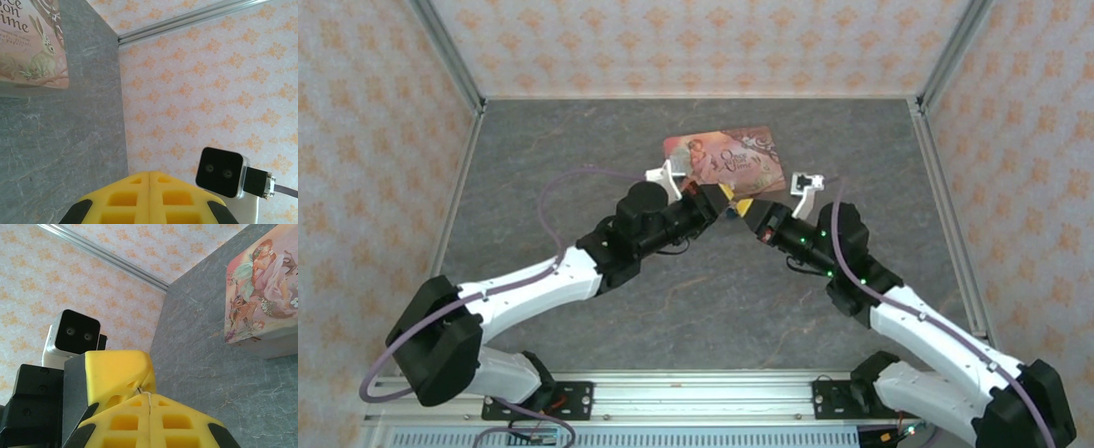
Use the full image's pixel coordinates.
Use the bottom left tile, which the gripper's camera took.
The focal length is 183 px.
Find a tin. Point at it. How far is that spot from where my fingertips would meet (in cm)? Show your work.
Where the fingertips would meet: pixel (151, 403), depth: about 9.3 cm
Tin: pixel (263, 294), depth: about 25.4 cm
Forward = object depth - fingertip depth = 25.4 - 9.3 = 16.1 cm
Right of the fingertips: about 15.8 cm
Down from the fingertips: about -9.2 cm
Distance = sqrt(forward^2 + right^2 + down^2) = sqrt(16.1^2 + 15.8^2 + (-9.2)^2) = 24.4 cm
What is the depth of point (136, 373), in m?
0.10
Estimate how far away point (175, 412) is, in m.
0.07
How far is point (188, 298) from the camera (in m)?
0.64
